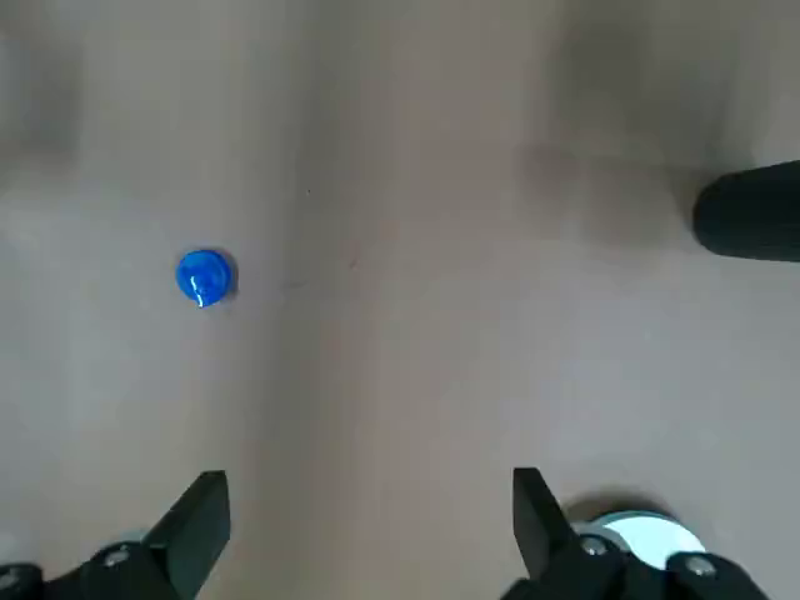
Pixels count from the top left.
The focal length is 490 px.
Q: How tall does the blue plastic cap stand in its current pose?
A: Its top is 1.6 inches up.
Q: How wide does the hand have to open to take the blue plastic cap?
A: I'd put it at 2.5 inches.
